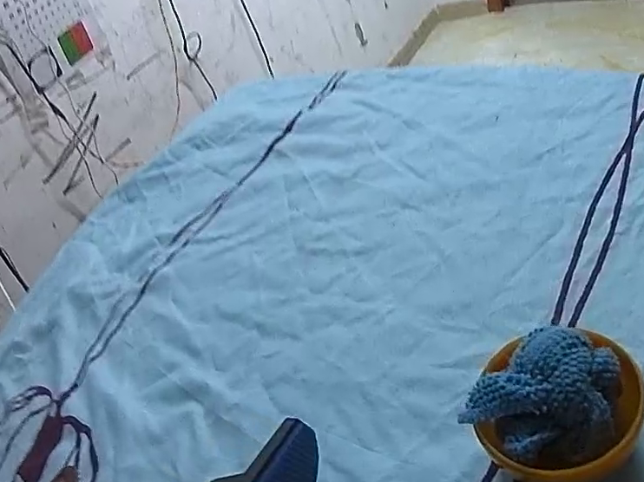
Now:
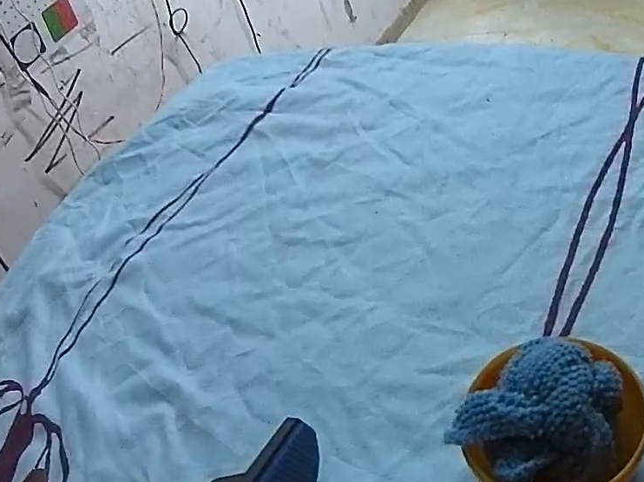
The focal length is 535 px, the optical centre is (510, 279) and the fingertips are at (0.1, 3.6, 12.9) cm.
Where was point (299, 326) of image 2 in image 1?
[323, 328]
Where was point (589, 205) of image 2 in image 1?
[592, 212]
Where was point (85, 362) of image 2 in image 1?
[114, 367]
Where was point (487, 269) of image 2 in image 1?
[497, 273]
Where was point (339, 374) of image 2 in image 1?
[360, 371]
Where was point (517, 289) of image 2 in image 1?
[525, 290]
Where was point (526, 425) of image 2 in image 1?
[531, 401]
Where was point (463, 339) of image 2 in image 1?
[475, 336]
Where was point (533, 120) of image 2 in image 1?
[539, 135]
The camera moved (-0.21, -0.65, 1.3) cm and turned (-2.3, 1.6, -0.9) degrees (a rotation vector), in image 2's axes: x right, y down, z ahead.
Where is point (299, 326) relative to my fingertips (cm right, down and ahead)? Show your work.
Match in image 1: (323, 328)
Lens distortion: small
Corrected for the turn = (323, 328) rotated by (2.3, -1.6, 0.9) degrees = (306, 304)
Parallax in y = 304 - 326 = -22 px
Pixels from centre = 304 - 279 = 25 px
Depth = (focal length · move down - pixels from centre · move ahead) / parallax = (535 · (-0.65) - 25 · 1.3) / (-22) = (-347.75 - 32.5) / (-22) = -380.25 / (-22) = 17.3 cm
Right of the camera ≈ -7.2 cm
Down from the camera ≈ 1.6 cm
From the fingertips = (right, down, depth) - fingertips = (-7.2, 1.6, 17.3) - (0.1, 3.6, 12.9) = (-7.3, -2.0, 4.4) cm
Between the fingers? no
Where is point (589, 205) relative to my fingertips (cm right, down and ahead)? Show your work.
Match in image 1: (592, 212)
Lens distortion: small
Corrected for the turn = (592, 212) rotated by (2.3, -1.6, 0.9) degrees = (578, 192)
Parallax in y = 192 - 205 = -13 px
Pixels from centre = 192 - 279 = -87 px
Depth = (focal length · move down - pixels from centre · move ahead) / parallax = (535 · (-0.65) - (-87) · 1.3) / (-13) = (-347.75 - (-113.1)) / (-13) = -234.65 / (-13) = 18.1 cm
Right of the camera = (x - centre x) · depth / focal length = (589 - 510) · 18.1 / 535 = 2.7 cm
Down from the camera = (y - centre y) · depth / focal length = (205 - 279) · 18.1 / 535 = -2.5 cm
From the fingertips = (right, down, depth) - fingertips = (2.7, -2.5, 18.1) - (0.1, 3.6, 12.9) = (2.6, -6.1, 5.2) cm
Between the fingers? no
